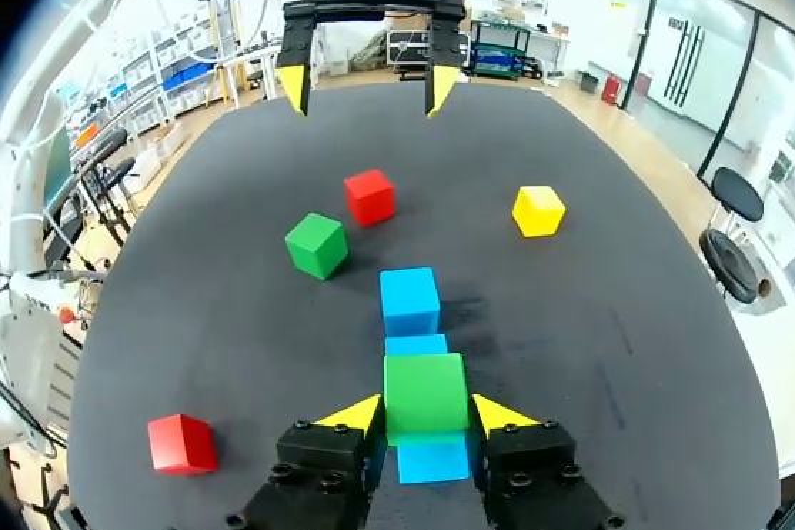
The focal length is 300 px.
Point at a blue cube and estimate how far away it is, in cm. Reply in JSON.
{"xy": [410, 306], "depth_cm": 15.9}
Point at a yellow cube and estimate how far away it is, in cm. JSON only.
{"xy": [537, 213], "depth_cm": 22.1}
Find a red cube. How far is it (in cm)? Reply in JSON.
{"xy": [368, 192], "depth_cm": 21.4}
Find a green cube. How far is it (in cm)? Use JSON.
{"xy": [316, 243], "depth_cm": 18.2}
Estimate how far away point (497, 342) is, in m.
0.183
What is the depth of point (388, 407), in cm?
9.5
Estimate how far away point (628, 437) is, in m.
0.146
